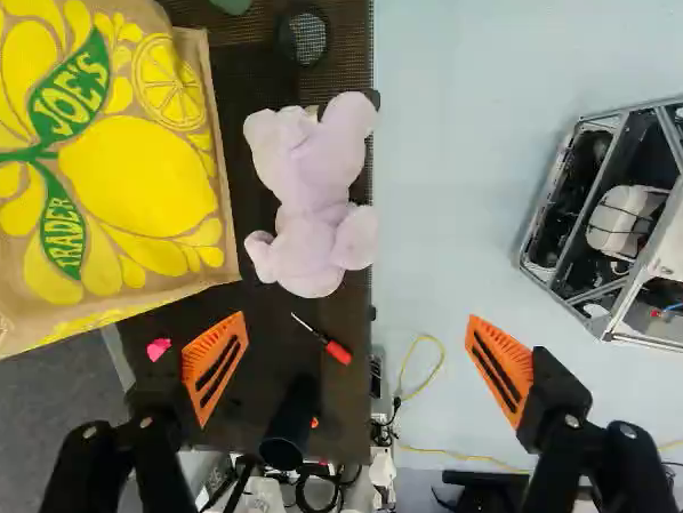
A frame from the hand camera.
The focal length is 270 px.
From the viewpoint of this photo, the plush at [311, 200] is 37.2 centimeters away.
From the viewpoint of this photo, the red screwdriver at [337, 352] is 59.7 centimeters away.
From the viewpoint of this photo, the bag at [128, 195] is 41.3 centimeters away.
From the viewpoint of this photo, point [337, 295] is 57.1 centimeters away.
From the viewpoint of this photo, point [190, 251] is 49.6 centimeters away.
